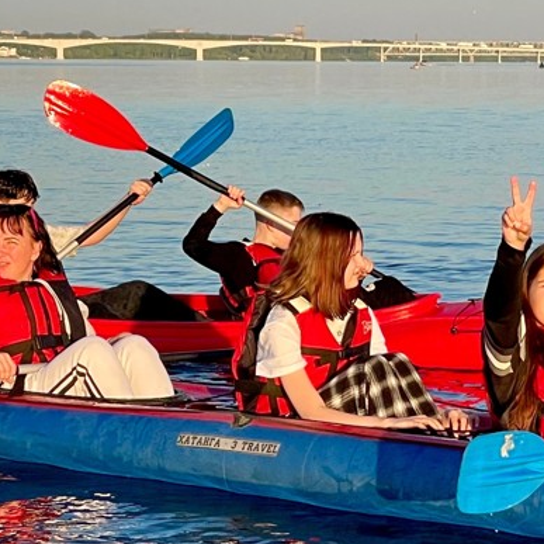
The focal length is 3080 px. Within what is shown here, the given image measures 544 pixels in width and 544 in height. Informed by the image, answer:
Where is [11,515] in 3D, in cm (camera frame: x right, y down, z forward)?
(-99, 92, 1168)

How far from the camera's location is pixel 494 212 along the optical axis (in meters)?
33.3

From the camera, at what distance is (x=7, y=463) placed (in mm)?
13202

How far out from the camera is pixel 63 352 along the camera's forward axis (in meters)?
12.7

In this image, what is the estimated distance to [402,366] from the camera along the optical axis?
11.5 metres

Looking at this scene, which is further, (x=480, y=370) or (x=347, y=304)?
(x=480, y=370)

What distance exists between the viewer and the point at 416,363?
1709cm

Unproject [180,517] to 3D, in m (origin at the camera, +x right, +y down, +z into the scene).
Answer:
(-0.34, 0.92, 11.50)

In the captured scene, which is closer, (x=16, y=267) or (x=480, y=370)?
(x=16, y=267)

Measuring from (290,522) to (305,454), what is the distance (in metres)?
0.25

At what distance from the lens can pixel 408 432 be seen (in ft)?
36.9

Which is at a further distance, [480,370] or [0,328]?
[480,370]

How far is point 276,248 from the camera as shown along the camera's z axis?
16.4 meters

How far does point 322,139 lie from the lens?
58083 millimetres

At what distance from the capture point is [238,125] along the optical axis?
6758 cm

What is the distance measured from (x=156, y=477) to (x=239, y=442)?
2.25ft

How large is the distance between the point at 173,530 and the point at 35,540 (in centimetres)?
53

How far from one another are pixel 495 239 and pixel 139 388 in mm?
16293

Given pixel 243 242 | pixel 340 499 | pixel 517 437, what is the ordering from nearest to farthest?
pixel 517 437, pixel 340 499, pixel 243 242

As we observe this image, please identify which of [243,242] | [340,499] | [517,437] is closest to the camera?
[517,437]

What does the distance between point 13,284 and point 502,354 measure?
11.1ft

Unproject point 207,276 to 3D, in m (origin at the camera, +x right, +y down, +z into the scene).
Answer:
(-0.52, 0.03, 24.56)

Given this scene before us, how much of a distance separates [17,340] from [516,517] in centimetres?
300
